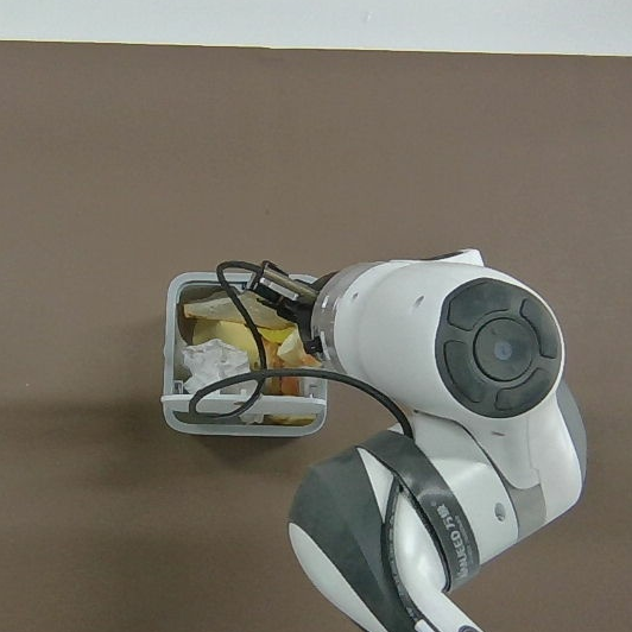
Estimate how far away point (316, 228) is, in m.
0.899
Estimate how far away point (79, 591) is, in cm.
85.0
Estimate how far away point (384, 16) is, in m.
0.938
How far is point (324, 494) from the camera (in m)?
0.459
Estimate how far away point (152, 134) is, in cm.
92.1
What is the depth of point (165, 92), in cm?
92.6
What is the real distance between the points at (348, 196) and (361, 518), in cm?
54.0
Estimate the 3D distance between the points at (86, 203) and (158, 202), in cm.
8.1
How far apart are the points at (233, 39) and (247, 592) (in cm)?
61.6
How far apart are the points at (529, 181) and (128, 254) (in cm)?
45.6
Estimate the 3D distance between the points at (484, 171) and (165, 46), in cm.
39.0
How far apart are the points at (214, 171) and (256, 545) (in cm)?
41.2
